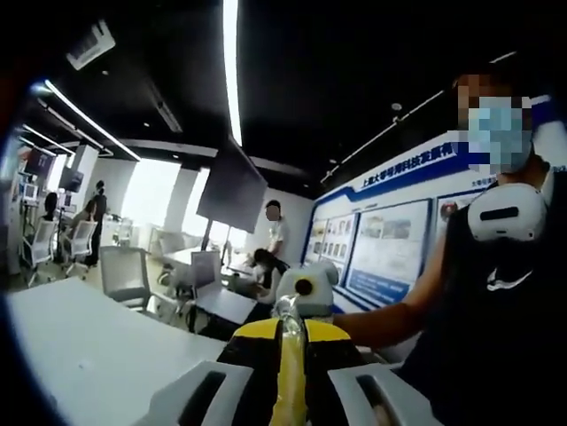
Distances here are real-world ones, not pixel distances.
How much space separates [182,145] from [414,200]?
13.499 feet

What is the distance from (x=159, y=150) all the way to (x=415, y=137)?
17.118 ft

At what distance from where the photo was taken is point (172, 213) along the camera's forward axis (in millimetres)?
3901

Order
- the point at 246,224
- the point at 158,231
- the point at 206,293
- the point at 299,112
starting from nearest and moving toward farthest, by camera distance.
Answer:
1. the point at 206,293
2. the point at 246,224
3. the point at 299,112
4. the point at 158,231

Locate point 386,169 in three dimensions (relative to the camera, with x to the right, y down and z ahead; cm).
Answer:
(114.1, -76.8, 199.7)

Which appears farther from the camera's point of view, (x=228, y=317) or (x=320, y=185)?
(x=320, y=185)

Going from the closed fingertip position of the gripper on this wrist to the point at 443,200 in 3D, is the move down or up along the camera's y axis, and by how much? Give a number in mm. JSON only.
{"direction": "up", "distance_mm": 316}

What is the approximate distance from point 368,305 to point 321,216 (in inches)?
91.20

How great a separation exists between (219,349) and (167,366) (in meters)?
0.252

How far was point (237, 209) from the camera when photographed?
3.022ft

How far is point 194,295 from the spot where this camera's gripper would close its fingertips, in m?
0.801

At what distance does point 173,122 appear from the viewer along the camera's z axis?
2440 mm

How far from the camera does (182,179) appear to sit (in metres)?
4.021

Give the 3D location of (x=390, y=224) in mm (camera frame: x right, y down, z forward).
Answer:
(1006, -82, 1763)

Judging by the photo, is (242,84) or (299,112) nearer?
(242,84)

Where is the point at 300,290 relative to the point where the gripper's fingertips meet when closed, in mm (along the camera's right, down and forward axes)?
(12, 23, 106)

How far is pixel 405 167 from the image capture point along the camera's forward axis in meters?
1.675

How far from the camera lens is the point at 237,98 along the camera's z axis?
1474mm

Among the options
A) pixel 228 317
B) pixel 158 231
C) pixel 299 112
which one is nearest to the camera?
pixel 228 317

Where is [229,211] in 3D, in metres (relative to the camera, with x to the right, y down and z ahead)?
(-0.300, -0.099, 0.836)

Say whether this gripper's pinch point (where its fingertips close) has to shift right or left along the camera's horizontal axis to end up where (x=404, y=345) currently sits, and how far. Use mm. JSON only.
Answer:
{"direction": "right", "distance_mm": 874}

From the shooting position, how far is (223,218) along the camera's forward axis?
2.652ft

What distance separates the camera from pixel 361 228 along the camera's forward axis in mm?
2270

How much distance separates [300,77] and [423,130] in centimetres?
144.3

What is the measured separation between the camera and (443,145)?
45.15 inches

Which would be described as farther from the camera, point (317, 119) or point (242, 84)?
point (317, 119)

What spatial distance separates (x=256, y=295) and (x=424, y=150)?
227.2 cm
